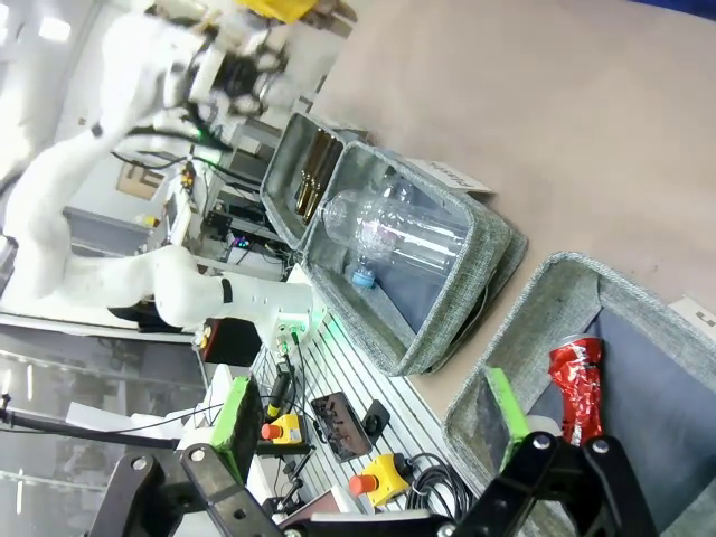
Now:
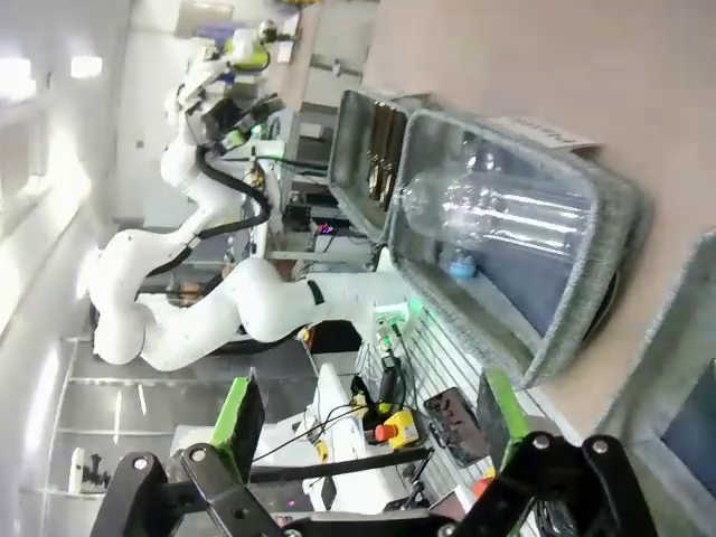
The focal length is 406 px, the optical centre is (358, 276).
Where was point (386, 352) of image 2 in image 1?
[282, 358]
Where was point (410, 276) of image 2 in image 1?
[317, 279]
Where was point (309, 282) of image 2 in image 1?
[222, 280]
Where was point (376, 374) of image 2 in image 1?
[269, 381]
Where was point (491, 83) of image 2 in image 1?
[419, 132]
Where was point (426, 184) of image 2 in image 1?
[347, 201]
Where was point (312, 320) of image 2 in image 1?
[218, 315]
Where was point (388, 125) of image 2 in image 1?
[325, 151]
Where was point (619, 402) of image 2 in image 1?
[475, 384]
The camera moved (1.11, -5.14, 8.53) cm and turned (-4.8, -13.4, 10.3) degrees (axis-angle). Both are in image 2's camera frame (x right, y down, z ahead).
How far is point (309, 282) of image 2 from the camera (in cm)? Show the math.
Match in image 1: (222, 280)
Lens distortion: small
Corrected for the turn = (222, 280) rotated by (4.8, 13.4, -10.3) degrees = (321, 261)
Parallax in y = 261 - 282 = -21 px
Pixels from centre = 261 - 276 = -15 px
Depth = (focal length * move down - pixels from centre * move ahead) / parallax = (406 * (-5.14) - (-15) * 8.53) / (-21) = (-2086.84 - (-127.95)) / (-21) = -1958.89 / (-21) = 93.3 cm
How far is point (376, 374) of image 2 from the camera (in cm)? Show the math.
Match in image 1: (269, 381)
Lens distortion: small
Corrected for the turn = (269, 381) rotated by (4.8, 13.4, -10.3) degrees = (382, 349)
Parallax in y = 349 - 374 = -25 px
Pixels from centre = 349 - 276 = 73 px
Depth = (focal length * move down - pixels from centre * move ahead) / parallax = (406 * (-5.14) - 73 * 8.53) / (-25) = (-2086.84 - 622.69) / (-25) = -2709.53 / (-25) = 108.4 cm
